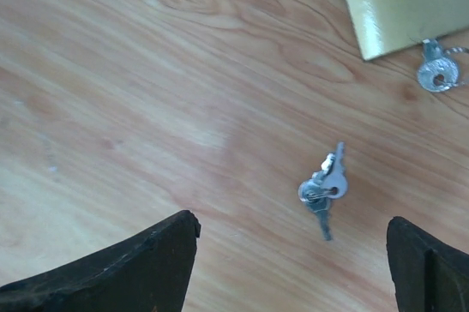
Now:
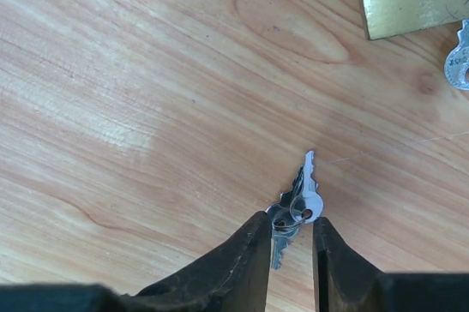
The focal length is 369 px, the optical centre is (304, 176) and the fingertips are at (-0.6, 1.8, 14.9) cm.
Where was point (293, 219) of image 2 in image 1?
[323, 195]
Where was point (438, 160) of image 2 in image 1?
[427, 150]
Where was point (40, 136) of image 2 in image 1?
[155, 141]
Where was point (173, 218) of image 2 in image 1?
[234, 201]
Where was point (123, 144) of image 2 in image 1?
[205, 144]
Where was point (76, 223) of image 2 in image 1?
[167, 205]
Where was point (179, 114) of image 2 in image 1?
[243, 122]
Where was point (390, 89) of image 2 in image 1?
[384, 98]
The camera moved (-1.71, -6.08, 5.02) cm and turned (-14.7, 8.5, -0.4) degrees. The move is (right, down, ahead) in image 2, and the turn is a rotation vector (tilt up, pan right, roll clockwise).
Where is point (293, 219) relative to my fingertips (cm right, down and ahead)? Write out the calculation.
Same point in image 1: (323, 195)
Lens distortion: small
With the camera's turn undone = (323, 195) rotated by (14.7, -8.5, 0.4) degrees = (268, 99)
Shift in y = 99 - 219 = -120 px
Pixels from centre = 99 - 176 = -77 px
Depth = (focal length * move down - pixels from centre * move ahead) / shift = (369 * (-6.08) - (-77) * 5.02) / (-120) = (-2243.52 - (-386.54)) / (-120) = -1856.98 / (-120) = 15.5 cm
Right of the camera = (x - centre x) * depth / focal length = (293 - 304) * 15.5 / 369 = -0.5 cm
Down from the camera = (y - centre y) * depth / focal length = (219 - 176) * 15.5 / 369 = 1.8 cm
From the fingertips = (right, down, depth) - fingertips = (-0.5, 1.8, 15.5) - (-0.6, 1.8, 14.9) = (0.1, 0.0, 0.6) cm
Between the fingers? yes
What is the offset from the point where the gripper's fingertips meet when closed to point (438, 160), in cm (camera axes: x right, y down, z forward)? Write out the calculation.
Same point in image 1: (427, 150)
Lens distortion: small
With the camera's turn undone = (427, 150) rotated by (14.7, -8.5, 0.4) degrees = (374, 54)
Shift in y = 54 - 160 = -106 px
Pixels from centre = 54 - 176 = -122 px
Depth = (focal length * move down - pixels from centre * move ahead) / shift = (369 * (-6.08) - (-122) * 5.02) / (-106) = (-2243.52 - (-612.44)) / (-106) = -1631.08 / (-106) = 15.4 cm
Right of the camera = (x - centre x) * depth / focal length = (438 - 304) * 15.4 / 369 = 5.6 cm
Down from the camera = (y - centre y) * depth / focal length = (160 - 176) * 15.4 / 369 = -0.7 cm
From the fingertips = (right, down, depth) - fingertips = (5.6, -0.7, 15.4) - (-0.6, 1.8, 14.9) = (6.2, -2.5, 0.5) cm
Between the fingers? no
